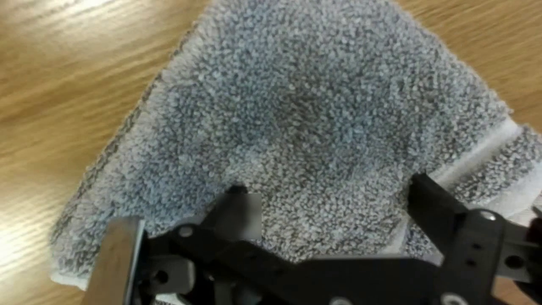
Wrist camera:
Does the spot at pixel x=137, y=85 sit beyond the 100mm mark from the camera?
yes
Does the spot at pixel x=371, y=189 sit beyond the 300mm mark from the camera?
no
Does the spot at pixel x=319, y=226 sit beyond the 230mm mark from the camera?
no
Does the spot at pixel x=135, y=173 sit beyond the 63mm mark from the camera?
yes
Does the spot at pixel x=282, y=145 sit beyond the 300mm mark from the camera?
no
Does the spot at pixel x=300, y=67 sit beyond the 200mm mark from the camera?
no
